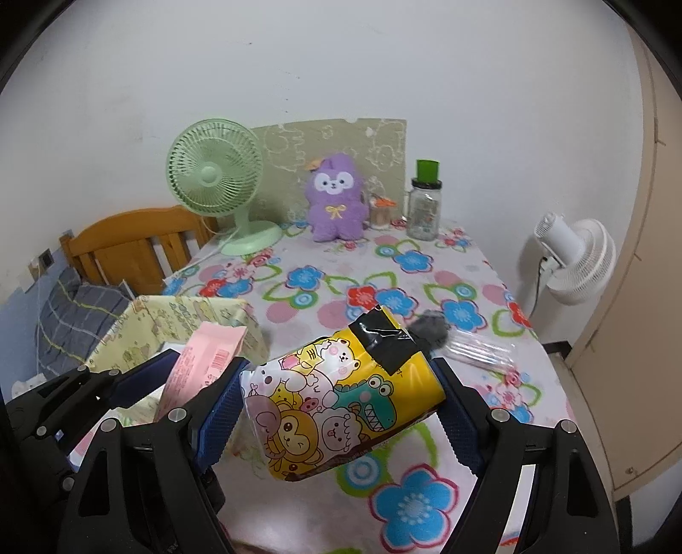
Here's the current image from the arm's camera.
1. To guard the purple plush toy against a sideways collision with the mint-green desk fan, on which side of the purple plush toy should a bumper go, left or right?
Left.
2. If I poke the mint-green desk fan on its left side, will it slide toward the centre of the photo?
Yes.
3. If one arm comes in from the left edge of the photo and another from the right, which arm is nearer to the wooden bed headboard at (117,243), left or right?
Left.
